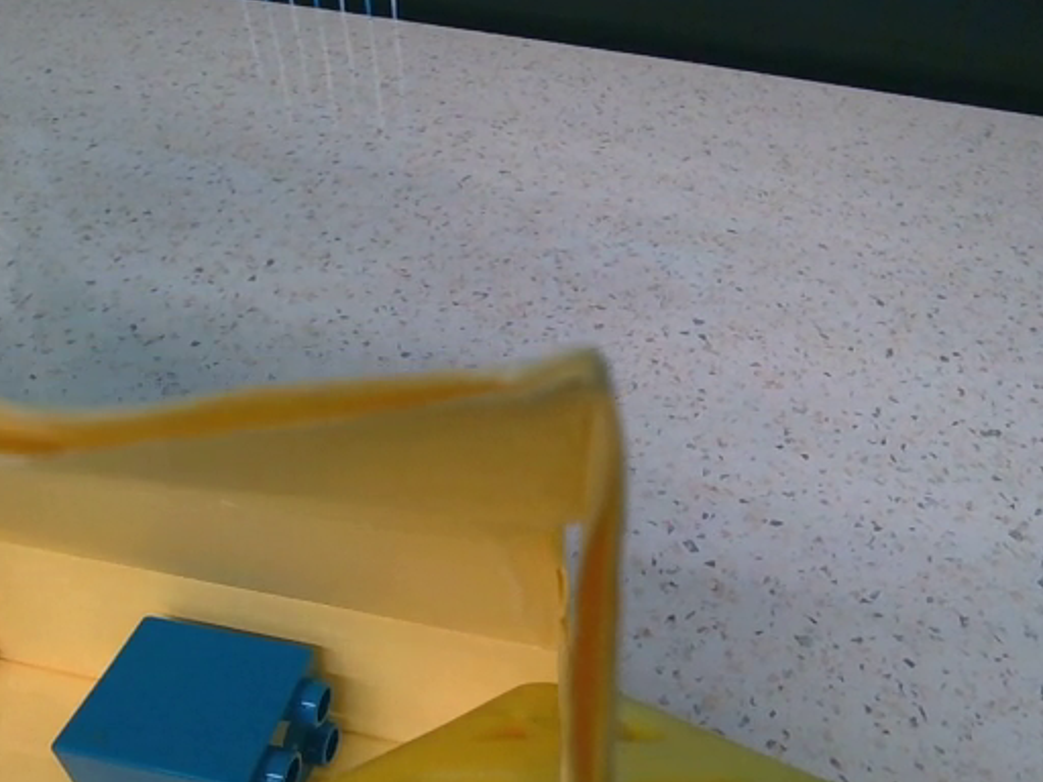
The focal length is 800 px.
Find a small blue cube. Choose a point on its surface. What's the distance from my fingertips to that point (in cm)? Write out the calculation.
Where the fingertips would meet: pixel (573, 734), depth ≈ 9.3 cm
Small blue cube: pixel (202, 725), depth ≈ 15.0 cm
Forward = object depth − fingertip depth = 15.0 − 9.3 = 5.7 cm
Right of the fingertips ≈ -6.9 cm
Down from the fingertips ≈ 2.0 cm
Total distance = √(forward² + right² + down²) = √(5.7² + (-6.9)² + 2.0²) = 9.2 cm
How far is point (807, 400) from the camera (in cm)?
27.7
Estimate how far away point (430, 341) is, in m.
0.288
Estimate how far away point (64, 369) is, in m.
0.269
